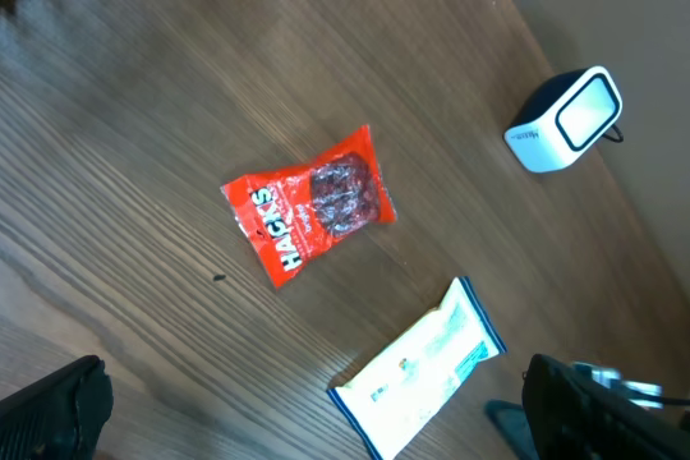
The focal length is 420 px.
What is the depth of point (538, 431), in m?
0.09
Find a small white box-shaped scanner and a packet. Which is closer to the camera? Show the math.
Small white box-shaped scanner: pixel (570, 110), depth ≈ 51.8 cm
Packet: pixel (300, 205), depth ≈ 40.9 cm
Compare the depths: 40.9 < 51.8
Closer to the camera: packet
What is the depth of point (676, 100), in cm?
54.7
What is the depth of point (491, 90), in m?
0.55
